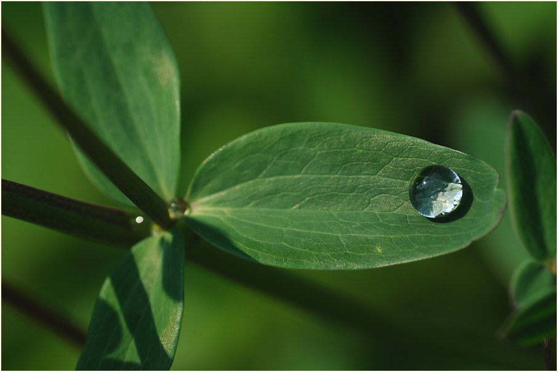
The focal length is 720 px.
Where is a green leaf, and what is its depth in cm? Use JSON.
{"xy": [335, 199], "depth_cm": 5.3}
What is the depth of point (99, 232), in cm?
5.8
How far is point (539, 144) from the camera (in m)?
0.058
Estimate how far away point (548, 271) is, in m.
0.061
